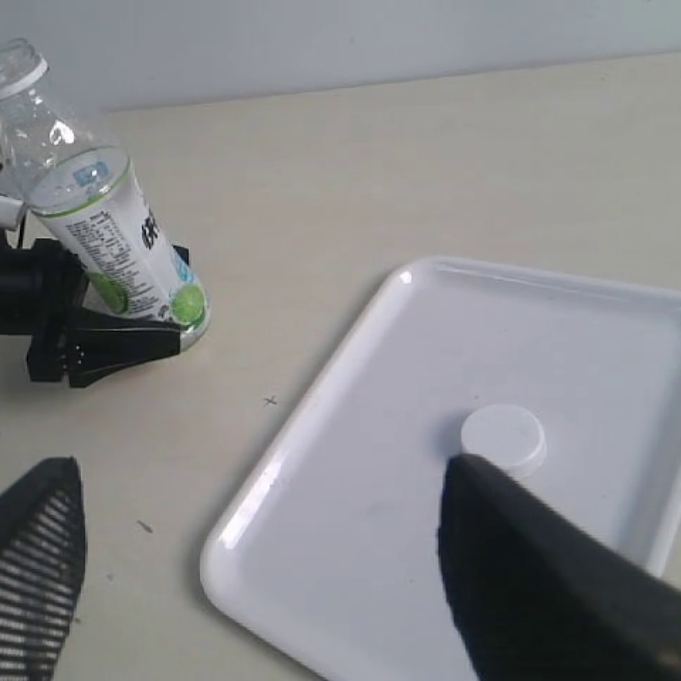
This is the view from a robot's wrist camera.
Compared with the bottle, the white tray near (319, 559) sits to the right in the photo.
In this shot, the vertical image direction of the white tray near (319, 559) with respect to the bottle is down.
